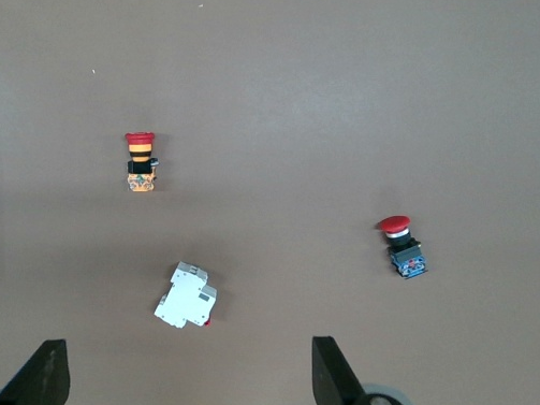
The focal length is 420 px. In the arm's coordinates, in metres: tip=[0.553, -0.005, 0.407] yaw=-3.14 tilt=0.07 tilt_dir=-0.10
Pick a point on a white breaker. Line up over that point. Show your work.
White breaker: pixel (186, 298)
Going straight down, the gripper lands at: (227, 204)
Error right in the picture ~ -0.054 m
Error up in the picture ~ -0.122 m
Picture right, in the arm's axes = (cos(yaw), sin(yaw)) = (cos(-3.14), sin(-3.14)) = (-1.000, -0.002)
Picture up, in the arm's axes = (-sin(yaw), cos(yaw)) = (0.002, -1.000)
Move = error right * picture right + error up * picture up = -0.054 * (-1.000, -0.002) + (-0.122) * (0.002, -1.000) = (0.054, 0.122) m
Target = tip + move = (0.553, -0.005) + (0.054, 0.122) = (0.607, 0.117) m
Length of the move = sqrt(0.054**2 + 0.122**2) = 0.133 m
Lined up to begin with (within 0.02 m)? 0.133 >= 0.02, so no
